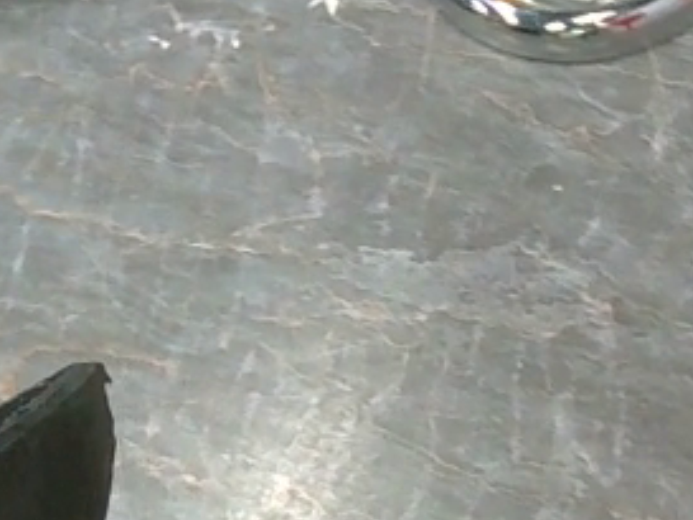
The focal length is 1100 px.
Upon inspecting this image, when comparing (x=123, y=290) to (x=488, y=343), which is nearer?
(x=488, y=343)

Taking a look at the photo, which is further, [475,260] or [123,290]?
[123,290]

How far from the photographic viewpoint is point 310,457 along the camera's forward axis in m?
0.399

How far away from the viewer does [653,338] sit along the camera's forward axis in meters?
0.376

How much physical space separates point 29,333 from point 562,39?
0.776ft

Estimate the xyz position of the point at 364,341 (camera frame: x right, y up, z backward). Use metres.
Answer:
(0.008, -0.030, -0.405)

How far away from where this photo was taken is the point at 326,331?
0.410 metres

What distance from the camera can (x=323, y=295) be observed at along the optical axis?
41.4 cm

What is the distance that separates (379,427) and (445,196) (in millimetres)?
89

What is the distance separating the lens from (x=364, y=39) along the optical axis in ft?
1.434

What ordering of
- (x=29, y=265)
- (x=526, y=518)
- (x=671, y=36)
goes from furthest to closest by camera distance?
1. (x=29, y=265)
2. (x=671, y=36)
3. (x=526, y=518)

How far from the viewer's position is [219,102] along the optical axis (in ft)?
1.469

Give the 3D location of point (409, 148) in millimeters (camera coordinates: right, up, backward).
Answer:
(25, 43, -420)

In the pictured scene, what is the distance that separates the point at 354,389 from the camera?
1.316 ft

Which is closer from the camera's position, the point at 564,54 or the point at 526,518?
the point at 526,518

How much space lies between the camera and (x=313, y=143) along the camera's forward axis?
1.415ft

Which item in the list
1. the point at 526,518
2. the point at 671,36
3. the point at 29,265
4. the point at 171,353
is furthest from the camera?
the point at 29,265

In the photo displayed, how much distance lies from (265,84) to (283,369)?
11.6cm

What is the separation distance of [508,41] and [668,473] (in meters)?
0.169

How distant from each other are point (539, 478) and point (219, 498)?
0.117m

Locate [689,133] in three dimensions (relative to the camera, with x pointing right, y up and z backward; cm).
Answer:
(12.5, 4.6, -39.1)

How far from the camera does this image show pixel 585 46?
40.3 centimetres
